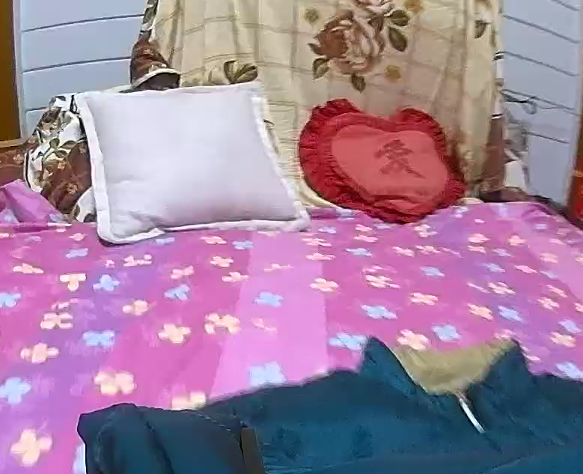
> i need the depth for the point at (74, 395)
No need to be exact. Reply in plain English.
Depth: 388 mm.
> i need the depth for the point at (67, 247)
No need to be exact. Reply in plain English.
Depth: 740 mm.
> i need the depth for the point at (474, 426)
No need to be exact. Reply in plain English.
Depth: 375 mm.
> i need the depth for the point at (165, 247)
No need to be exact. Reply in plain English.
Depth: 756 mm.
